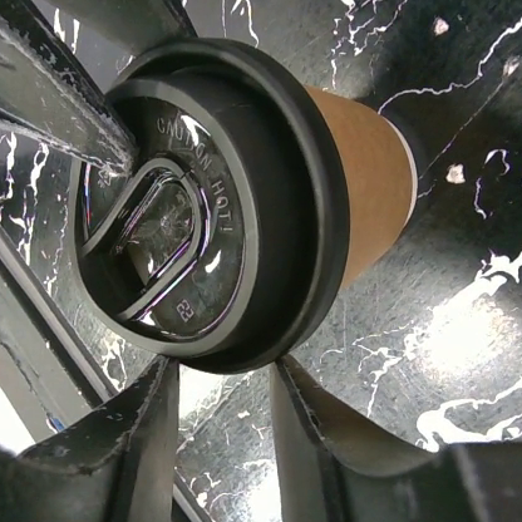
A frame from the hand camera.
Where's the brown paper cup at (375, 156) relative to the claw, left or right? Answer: Right.
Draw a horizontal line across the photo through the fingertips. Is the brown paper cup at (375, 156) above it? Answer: Yes.
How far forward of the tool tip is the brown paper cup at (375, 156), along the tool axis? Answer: 45 millimeters.
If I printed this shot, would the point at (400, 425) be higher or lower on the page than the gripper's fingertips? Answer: Lower.
